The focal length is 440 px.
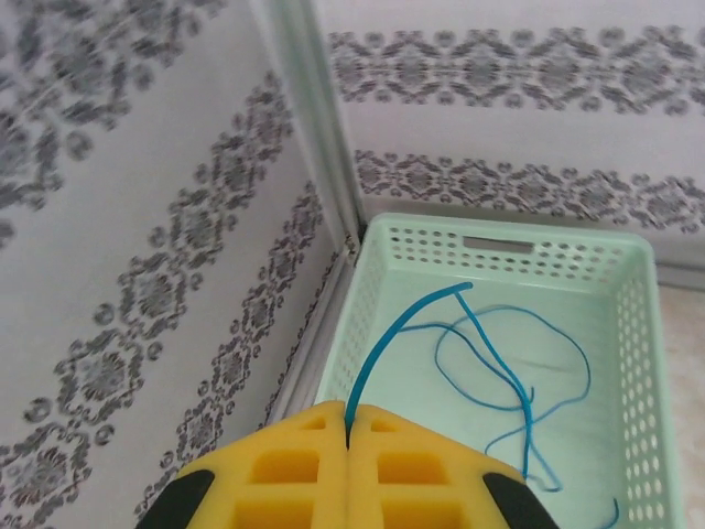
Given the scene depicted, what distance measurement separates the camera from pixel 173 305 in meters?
0.31

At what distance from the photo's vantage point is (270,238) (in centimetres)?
42.4

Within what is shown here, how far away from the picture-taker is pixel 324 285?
22.28 inches

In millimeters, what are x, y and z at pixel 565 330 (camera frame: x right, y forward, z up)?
(218, 426, -61)

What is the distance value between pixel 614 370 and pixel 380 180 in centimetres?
30.7

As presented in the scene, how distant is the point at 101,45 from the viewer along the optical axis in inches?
8.86

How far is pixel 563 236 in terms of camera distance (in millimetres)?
396

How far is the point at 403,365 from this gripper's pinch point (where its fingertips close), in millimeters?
356

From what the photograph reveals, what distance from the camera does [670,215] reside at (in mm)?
414

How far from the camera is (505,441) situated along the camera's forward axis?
38.1cm

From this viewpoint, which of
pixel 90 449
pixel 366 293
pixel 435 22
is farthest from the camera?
pixel 366 293

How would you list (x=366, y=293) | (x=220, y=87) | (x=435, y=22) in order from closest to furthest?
1. (x=220, y=87)
2. (x=435, y=22)
3. (x=366, y=293)

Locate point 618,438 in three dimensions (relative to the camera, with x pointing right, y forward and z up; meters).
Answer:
(0.230, 0.361, -0.143)

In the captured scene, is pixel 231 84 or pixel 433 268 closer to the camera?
pixel 231 84

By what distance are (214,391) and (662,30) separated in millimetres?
438

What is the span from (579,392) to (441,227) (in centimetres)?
19.8

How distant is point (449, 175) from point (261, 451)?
0.44m

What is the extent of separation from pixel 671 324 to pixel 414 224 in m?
0.26

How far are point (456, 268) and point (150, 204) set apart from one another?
0.32 meters

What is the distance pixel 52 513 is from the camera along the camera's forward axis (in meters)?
0.25

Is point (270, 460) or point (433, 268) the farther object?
point (433, 268)

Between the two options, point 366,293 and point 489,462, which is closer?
point 489,462

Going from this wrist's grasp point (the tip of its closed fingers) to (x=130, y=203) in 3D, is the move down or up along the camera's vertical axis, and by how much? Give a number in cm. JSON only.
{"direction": "up", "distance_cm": 7.3}

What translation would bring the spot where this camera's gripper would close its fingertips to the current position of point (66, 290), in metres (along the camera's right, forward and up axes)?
(-0.151, 0.138, 0.022)

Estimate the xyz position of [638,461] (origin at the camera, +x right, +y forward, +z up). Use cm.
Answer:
(22.0, 32.1, -14.5)

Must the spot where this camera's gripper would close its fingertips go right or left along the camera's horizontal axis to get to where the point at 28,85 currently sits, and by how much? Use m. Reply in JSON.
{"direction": "left", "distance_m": 0.145}

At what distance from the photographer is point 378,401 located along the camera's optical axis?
1.388ft
